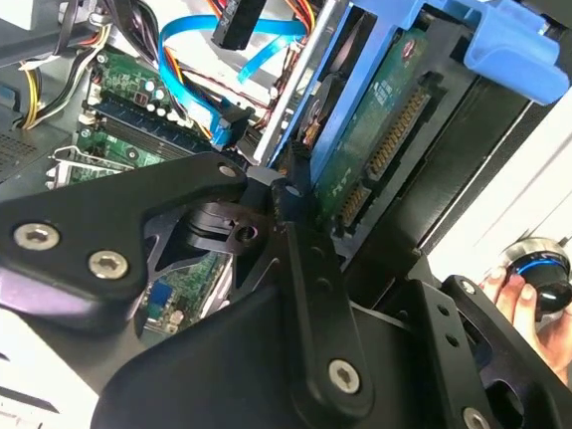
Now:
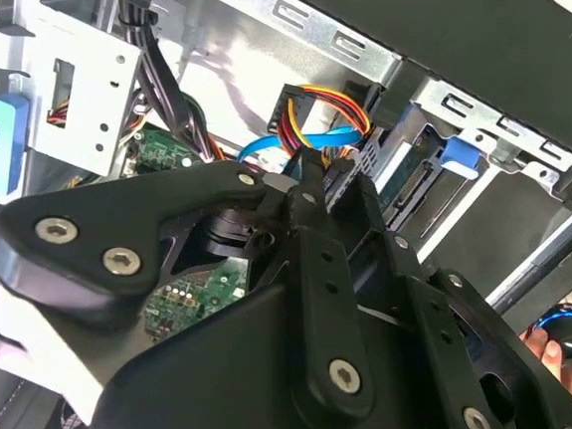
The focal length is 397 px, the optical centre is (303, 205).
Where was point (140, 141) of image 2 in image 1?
[104, 65]
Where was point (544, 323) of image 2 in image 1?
[522, 271]
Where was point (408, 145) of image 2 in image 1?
[334, 1]
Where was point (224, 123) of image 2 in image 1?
[188, 49]
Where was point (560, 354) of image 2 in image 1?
[535, 298]
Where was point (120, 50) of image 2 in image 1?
out of view
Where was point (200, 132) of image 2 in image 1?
[150, 34]
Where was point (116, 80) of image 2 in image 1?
out of view
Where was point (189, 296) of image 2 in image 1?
hidden
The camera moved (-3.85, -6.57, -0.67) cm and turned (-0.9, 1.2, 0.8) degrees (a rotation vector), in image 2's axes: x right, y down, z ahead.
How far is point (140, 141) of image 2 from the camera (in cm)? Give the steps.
Same point in image 1: (104, 65)
Lens distortion: small
With the camera's turn undone = (104, 65) rotated by (0.9, -1.2, -0.8) degrees = (90, 59)
Shift in y = 59 − 141 = -82 px
Pixels from centre = 59 − 205 = -146 px
Depth = (focal length × move down − pixels from centre × move ahead) ÷ shift = (397 × (-6.57) − (-146) × (-0.67)) ÷ (-82) = (-2608.29 − 97.82) ÷ (-82) = -2706.11 ÷ (-82) = 33.0 cm
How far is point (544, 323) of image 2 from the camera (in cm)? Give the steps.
Same point in image 1: (522, 271)
Lens distortion: small
With the camera's turn undone = (522, 271) rotated by (0.9, -1.2, -0.8) degrees = (512, 261)
Shift in y = 261 − 323 = -62 px
Pixels from centre = 261 − 205 = 56 px
Depth = (focal length × move down − pixels from centre × move ahead) ÷ shift = (397 × (-6.57) − 56 × (-0.67)) ÷ (-62) = (-2608.29 − (-37.52)) ÷ (-62) = -2570.77 ÷ (-62) = 41.5 cm
